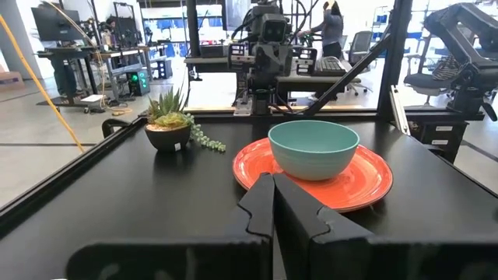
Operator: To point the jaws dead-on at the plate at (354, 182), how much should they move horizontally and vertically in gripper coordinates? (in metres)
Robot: You'd move 0.160 m to the right and 0.150 m down.
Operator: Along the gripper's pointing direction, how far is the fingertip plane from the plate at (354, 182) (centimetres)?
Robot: 27.4 cm ahead.
